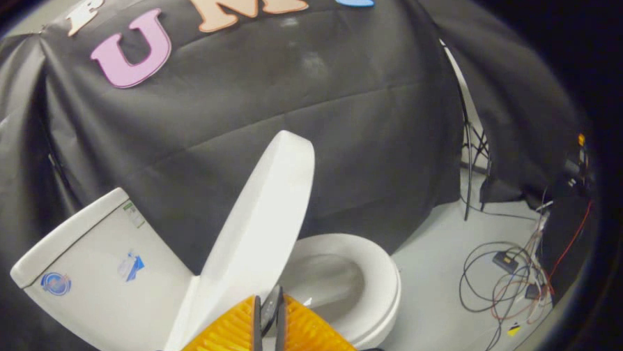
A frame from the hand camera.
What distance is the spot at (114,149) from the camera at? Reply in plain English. Approximately 23.4 inches.
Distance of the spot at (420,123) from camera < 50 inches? Yes.
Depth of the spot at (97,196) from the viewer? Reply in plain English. About 20.4 inches.
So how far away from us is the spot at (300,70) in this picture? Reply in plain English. Depth: 26.0 inches.
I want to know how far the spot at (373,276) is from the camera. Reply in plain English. That's 14.1 inches.
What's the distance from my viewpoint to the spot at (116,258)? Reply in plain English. Looks like 11.4 inches.
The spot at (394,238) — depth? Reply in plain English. 36.3 inches, roughly.
